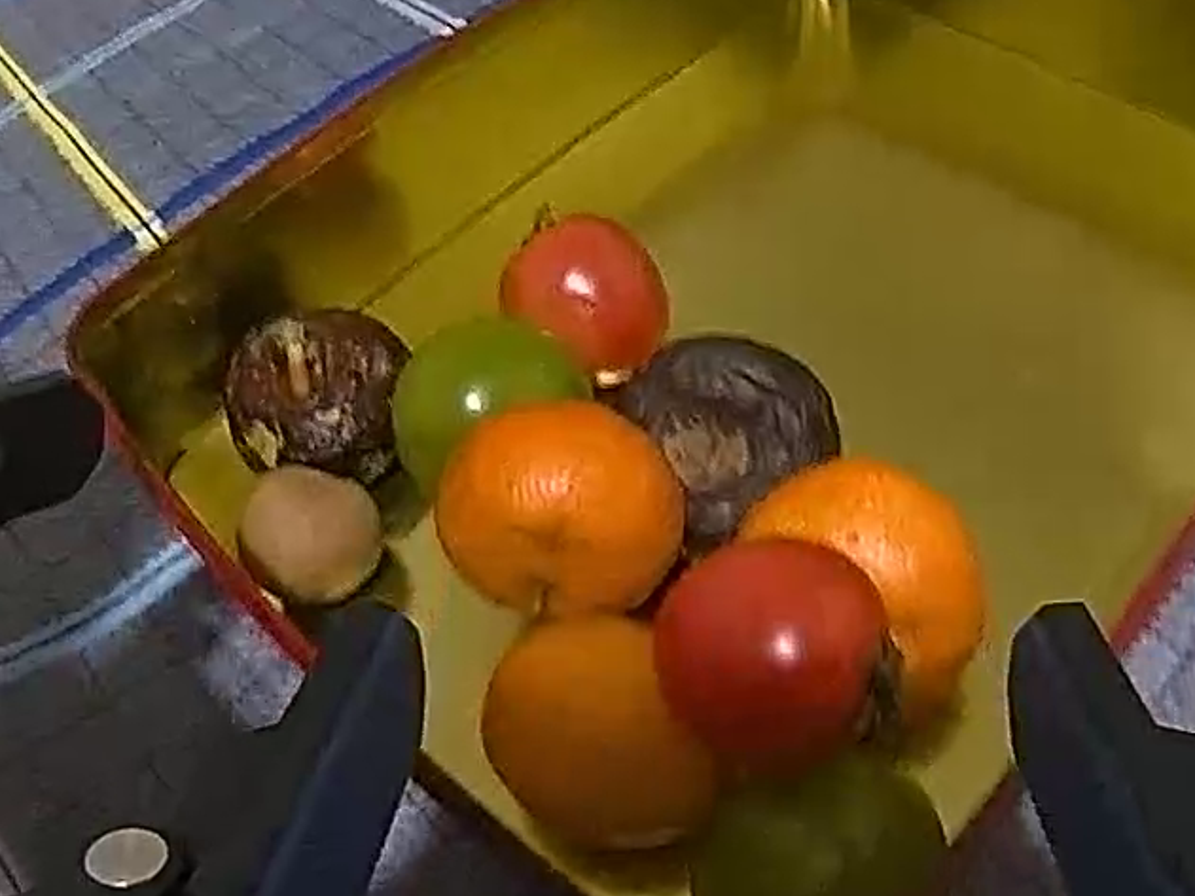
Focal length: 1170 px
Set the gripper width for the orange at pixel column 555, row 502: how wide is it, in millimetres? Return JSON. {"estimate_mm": 38}
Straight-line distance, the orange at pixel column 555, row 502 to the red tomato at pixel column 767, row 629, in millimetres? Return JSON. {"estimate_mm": 42}
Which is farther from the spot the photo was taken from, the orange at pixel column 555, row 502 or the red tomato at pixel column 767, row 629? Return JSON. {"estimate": "orange"}
